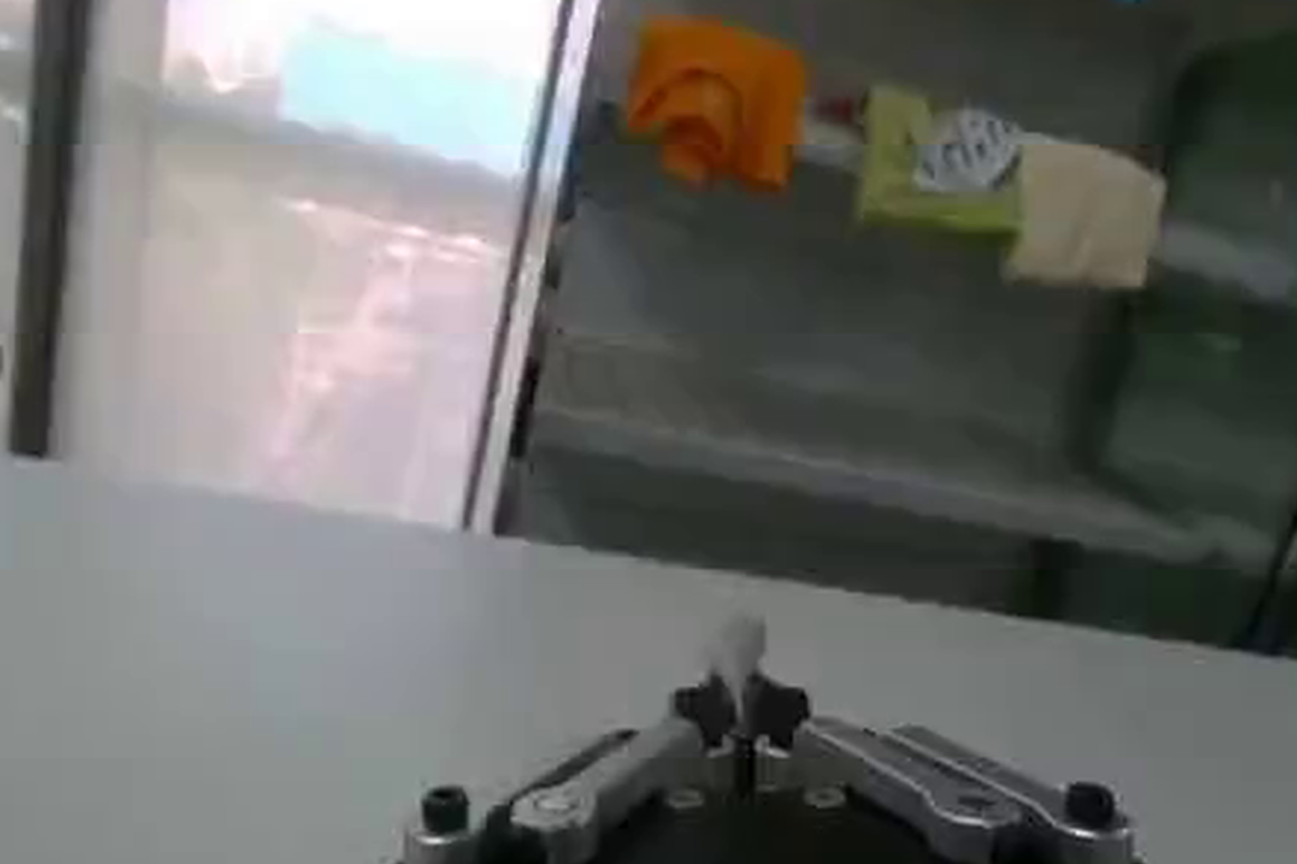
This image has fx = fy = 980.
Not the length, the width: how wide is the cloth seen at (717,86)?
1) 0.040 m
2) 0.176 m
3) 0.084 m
2)
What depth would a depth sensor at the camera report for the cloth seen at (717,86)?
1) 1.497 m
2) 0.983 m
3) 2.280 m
2)
